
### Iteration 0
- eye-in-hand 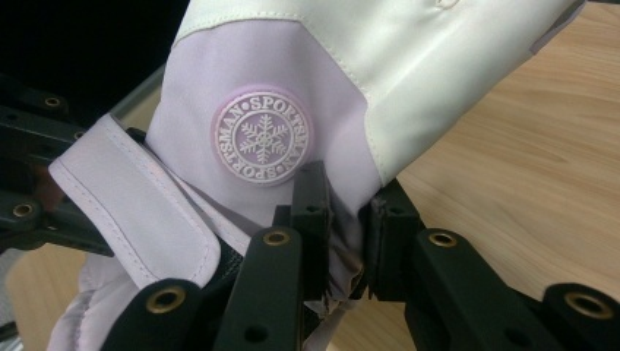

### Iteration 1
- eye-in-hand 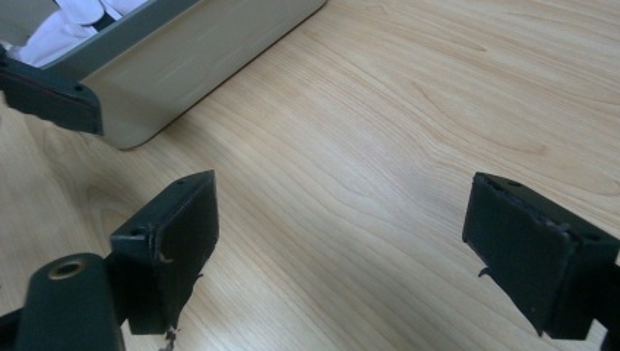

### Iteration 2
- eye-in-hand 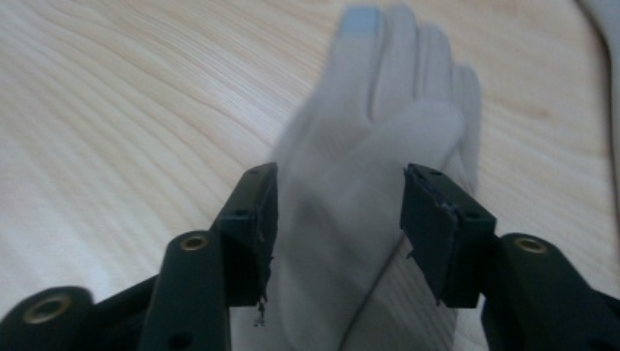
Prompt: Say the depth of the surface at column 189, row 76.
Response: 16.4 cm

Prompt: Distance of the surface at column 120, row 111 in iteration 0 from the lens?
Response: 30.7 cm

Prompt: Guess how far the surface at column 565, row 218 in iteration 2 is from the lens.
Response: 13.1 cm

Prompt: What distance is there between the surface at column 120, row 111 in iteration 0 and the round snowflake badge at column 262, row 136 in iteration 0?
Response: 27.7 cm

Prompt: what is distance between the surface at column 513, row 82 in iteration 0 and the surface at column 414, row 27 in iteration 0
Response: 26.1 cm

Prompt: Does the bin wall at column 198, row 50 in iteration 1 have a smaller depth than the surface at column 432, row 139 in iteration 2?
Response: no

